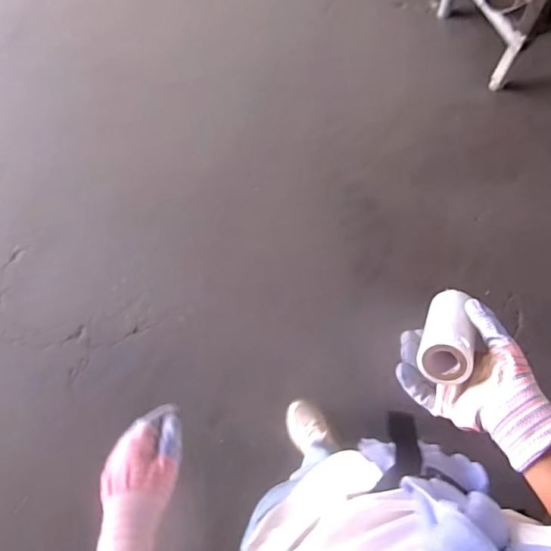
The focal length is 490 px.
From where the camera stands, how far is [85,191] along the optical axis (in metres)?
1.56

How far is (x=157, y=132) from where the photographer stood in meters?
1.63

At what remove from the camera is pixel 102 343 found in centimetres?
143.7

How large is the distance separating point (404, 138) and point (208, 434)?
1.09 m

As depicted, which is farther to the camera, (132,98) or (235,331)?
(132,98)

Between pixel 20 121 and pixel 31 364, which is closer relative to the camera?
pixel 31 364

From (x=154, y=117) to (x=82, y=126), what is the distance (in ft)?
0.77

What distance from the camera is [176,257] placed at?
1.49 metres

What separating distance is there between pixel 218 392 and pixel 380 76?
1184mm

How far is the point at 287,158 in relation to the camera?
1587 millimetres

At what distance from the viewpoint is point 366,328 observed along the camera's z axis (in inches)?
57.70

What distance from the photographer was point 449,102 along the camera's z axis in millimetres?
1612

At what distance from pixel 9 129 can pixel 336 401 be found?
1.38 metres

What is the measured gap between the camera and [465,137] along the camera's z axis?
61.76 inches

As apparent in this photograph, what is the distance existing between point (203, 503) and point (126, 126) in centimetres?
119.5

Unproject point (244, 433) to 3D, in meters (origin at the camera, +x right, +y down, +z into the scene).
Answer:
(-0.091, 0.467, 1.447)

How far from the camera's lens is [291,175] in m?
1.56

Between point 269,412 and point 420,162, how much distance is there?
0.91 meters

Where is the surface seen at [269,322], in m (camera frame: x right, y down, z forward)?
(-0.020, 0.147, 1.520)

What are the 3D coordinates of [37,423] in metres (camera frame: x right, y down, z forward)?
(-0.671, 0.417, 1.379)

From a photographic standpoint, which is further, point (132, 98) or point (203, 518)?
point (132, 98)
